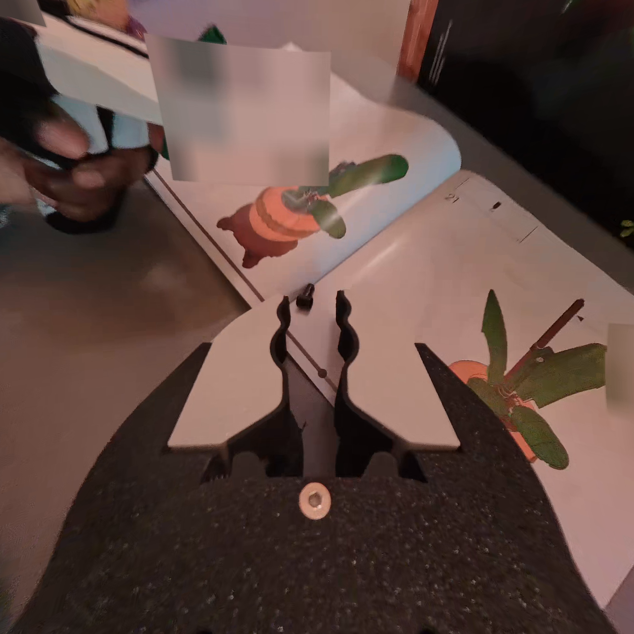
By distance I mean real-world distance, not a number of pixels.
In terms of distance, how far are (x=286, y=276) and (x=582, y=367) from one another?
17.2 cm

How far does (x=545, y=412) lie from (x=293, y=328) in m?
0.141

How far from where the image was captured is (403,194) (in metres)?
0.176

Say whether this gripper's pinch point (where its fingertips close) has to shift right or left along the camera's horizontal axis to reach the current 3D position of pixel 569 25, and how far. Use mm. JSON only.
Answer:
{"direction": "right", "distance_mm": 128}

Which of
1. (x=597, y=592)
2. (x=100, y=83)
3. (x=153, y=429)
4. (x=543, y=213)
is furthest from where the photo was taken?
(x=543, y=213)

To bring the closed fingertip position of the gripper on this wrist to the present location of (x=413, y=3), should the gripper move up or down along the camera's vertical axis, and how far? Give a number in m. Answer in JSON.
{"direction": "up", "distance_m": 0.208}

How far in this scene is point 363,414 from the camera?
0.227ft

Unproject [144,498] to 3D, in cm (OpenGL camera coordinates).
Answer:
(-3.4, -3.6, -5.3)

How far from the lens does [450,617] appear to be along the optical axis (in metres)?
0.037

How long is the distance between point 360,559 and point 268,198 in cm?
18.7

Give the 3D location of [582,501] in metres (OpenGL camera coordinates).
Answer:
(0.126, -0.087, -0.126)

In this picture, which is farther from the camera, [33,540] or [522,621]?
[33,540]

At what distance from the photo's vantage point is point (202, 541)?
4.4 centimetres

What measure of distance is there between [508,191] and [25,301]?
325mm

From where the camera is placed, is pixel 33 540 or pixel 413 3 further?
pixel 413 3

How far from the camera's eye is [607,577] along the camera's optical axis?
0.384 ft

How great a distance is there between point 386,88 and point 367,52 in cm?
5.0

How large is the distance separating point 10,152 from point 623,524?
348 mm

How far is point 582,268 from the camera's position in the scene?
163mm

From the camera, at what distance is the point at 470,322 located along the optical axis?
0.510 feet

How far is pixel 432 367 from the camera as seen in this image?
0.274ft

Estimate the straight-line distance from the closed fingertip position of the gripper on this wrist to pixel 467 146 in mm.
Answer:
170

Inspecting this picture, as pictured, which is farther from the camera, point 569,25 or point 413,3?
point 413,3

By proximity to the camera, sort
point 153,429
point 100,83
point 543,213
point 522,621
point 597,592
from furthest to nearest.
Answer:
point 543,213, point 597,592, point 100,83, point 153,429, point 522,621

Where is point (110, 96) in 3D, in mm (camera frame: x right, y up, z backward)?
(-73, 78, -95)

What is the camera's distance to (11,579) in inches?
4.87

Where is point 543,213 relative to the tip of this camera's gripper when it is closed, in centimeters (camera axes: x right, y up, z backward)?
(15.2, 5.8, -3.3)
